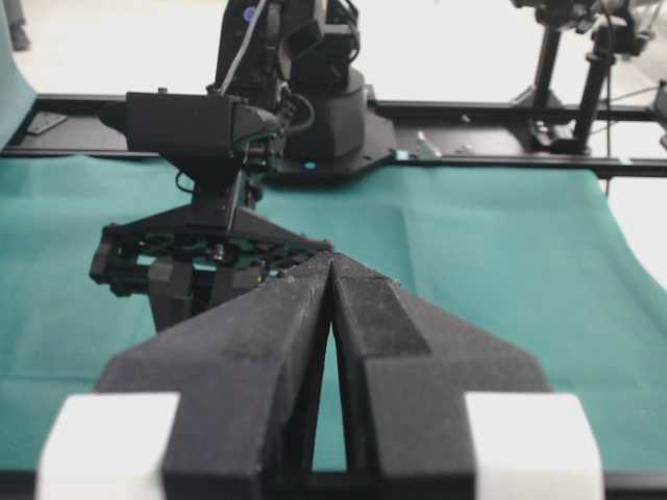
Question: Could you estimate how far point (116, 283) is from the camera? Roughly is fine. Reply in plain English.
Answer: 36 cm from the camera.

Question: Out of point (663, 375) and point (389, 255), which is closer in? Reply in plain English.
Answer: It looks like point (663, 375) is nearer.

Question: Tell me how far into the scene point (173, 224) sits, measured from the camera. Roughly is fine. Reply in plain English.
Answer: The depth is 34 cm.

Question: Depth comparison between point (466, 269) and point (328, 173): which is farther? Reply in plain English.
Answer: Probably point (328, 173).

